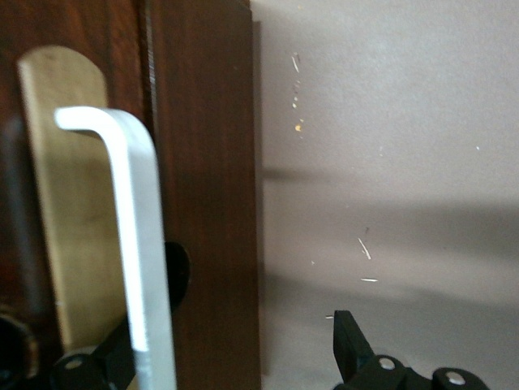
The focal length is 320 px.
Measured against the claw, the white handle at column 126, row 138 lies left.
